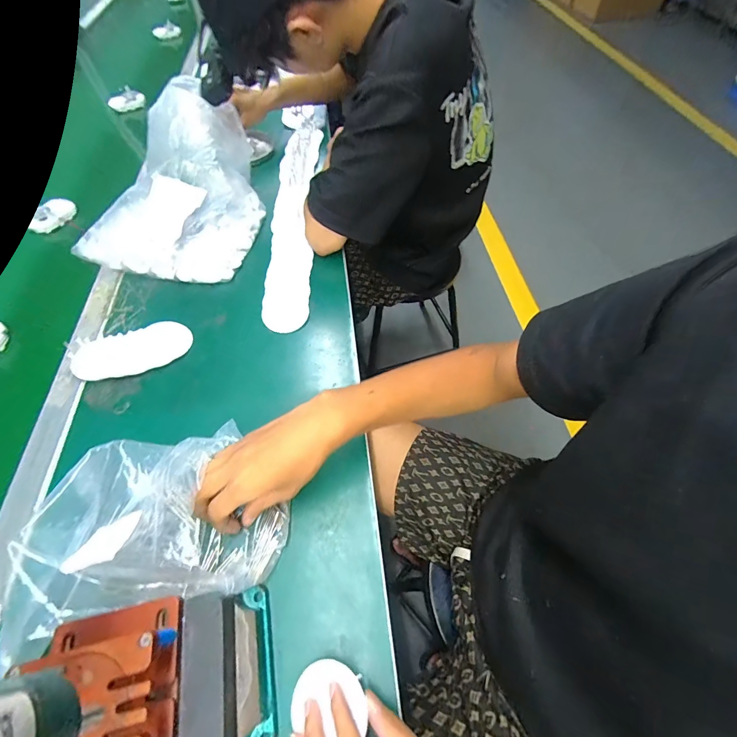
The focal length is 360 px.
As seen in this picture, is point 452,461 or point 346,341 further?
point 452,461

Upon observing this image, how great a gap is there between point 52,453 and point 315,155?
675 millimetres

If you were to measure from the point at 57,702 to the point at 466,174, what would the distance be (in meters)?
0.777

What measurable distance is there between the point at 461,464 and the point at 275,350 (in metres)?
0.320

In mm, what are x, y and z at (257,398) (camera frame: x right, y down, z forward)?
(-135, 36, 439)

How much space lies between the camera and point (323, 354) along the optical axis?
0.482 metres

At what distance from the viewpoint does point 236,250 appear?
1.895 ft

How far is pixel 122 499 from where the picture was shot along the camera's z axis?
0.363 metres

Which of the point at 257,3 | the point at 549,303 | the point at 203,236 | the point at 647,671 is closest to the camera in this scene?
the point at 647,671

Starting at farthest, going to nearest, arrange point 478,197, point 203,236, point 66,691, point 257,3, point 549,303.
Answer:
point 549,303, point 478,197, point 203,236, point 257,3, point 66,691

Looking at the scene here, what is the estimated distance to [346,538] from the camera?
36.0cm

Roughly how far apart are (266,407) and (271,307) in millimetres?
166

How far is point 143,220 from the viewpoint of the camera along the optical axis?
55.3cm

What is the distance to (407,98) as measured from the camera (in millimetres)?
474

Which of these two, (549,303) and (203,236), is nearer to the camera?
(203,236)

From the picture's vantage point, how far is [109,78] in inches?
60.19

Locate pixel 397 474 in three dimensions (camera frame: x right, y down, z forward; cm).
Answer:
(4.4, 16.2, 55.8)

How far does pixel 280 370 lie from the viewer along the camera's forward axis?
0.464m

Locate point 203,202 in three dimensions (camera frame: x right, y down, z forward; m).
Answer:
(-0.261, -0.264, 0.575)

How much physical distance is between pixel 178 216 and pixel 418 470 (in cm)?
53.0

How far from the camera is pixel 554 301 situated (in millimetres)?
2008

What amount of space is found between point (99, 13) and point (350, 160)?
5.983ft
